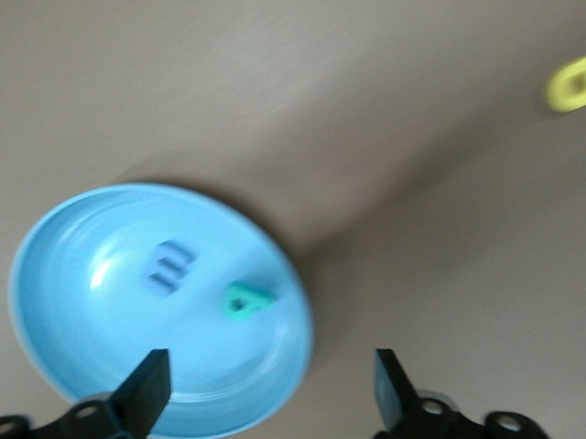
(1) please estimate depth for the blue plate @ [73, 312]
Roughly is fine. Say it as you would aloud.
Solution: twenty-five centimetres
(2) How far off is the blue plate @ [73, 312] from the spot at pixel [455, 295]? Roughly is fine. Say it as you would aloud.
Solution: twenty-seven centimetres
(3) What distance is the spot at pixel [515, 398] from the camera at? Roughly is fine. Say it as you would aloud.
Solution: twenty-six centimetres
(4) I'm wondering how far the spot at pixel [531, 331] is from the spot at pixel [113, 353]. Roughly is fine. Say it as you would aloud.
Solution: thirty centimetres
(5) Find the real distance, not the image one, between the spot at pixel [13, 298] and the spot at pixel [531, 174]. Roughly is fine. Say it as you would aloud.
Solution: thirty-four centimetres
(6) From where this photo was taken, how far away is the spot at pixel [455, 295]? Roughly is fine. Say it as you would aloud.
Solution: twenty-four centimetres
